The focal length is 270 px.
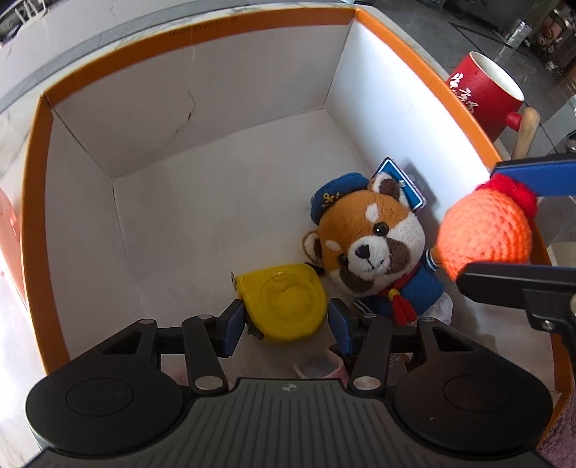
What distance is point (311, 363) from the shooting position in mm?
165

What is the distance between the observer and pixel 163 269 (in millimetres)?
172

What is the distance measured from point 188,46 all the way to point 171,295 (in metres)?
0.160

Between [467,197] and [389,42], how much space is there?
11.9 centimetres

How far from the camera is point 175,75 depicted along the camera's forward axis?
0.442 ft

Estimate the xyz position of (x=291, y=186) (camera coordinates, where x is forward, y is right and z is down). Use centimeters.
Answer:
(20.1, 0.2, -4.1)

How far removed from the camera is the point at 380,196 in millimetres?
143

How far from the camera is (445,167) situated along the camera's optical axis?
139mm

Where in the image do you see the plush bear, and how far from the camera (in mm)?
(370, 248), 137 mm

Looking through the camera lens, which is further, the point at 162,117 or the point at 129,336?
the point at 162,117

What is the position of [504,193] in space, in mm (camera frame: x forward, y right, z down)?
(79, 85, -18)

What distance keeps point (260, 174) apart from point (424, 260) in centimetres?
13.3

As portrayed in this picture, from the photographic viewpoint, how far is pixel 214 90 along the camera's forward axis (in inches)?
6.38

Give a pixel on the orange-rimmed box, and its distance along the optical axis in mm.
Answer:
(202, 25), 110 mm

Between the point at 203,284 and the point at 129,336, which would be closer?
the point at 129,336

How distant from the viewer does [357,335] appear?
99mm

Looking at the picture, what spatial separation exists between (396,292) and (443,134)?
0.097 m

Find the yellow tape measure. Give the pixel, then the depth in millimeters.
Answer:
(284, 302), 140 millimeters

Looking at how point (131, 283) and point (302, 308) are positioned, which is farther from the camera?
point (131, 283)

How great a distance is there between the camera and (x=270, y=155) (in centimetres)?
20.7
